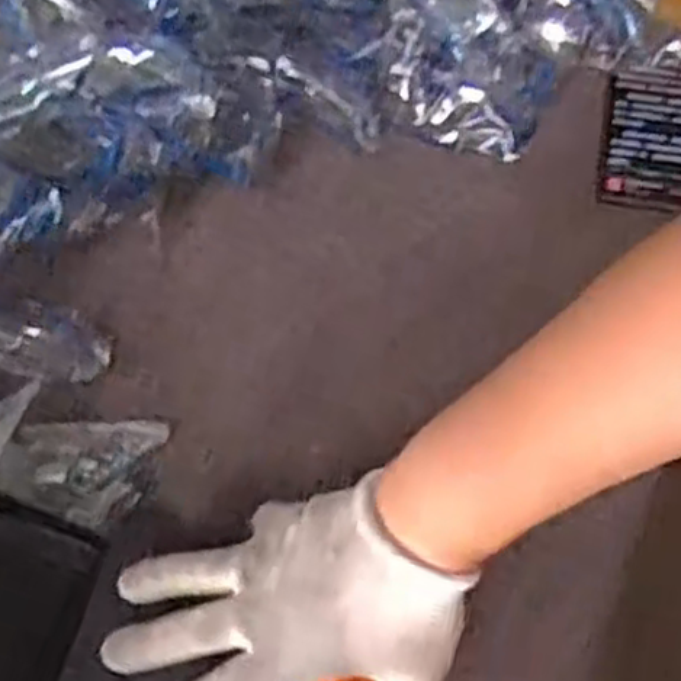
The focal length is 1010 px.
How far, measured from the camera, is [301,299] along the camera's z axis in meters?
0.727

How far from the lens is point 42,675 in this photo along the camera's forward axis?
1.831 feet

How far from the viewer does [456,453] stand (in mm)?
413

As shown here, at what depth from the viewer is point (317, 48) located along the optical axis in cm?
78.6

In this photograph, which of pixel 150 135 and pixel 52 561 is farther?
pixel 150 135

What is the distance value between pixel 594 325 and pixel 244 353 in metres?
0.356

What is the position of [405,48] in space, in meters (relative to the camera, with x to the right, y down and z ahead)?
(0.053, -0.234, 0.796)

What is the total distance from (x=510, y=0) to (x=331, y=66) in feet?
0.598

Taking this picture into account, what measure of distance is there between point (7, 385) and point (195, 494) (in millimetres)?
147

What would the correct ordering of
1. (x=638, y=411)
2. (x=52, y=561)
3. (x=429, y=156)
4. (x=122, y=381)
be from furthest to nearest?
(x=429, y=156) > (x=122, y=381) > (x=52, y=561) > (x=638, y=411)

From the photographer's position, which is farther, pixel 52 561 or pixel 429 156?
pixel 429 156

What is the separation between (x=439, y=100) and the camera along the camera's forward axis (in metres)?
0.784

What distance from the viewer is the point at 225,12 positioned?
2.430 ft

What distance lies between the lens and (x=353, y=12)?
793mm

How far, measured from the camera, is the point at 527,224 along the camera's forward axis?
0.749 metres

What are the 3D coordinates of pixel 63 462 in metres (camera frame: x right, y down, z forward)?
(-0.168, 0.074, 0.639)

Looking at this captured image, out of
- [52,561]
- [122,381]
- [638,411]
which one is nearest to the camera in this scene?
[638,411]

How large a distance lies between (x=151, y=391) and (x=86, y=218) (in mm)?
126

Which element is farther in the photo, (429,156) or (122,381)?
(429,156)

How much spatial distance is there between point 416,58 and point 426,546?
490 mm

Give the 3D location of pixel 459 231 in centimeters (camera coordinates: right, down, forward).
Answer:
(8.9, -8.2, 74.4)

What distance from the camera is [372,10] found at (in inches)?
31.40

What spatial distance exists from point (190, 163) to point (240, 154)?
0.116 feet
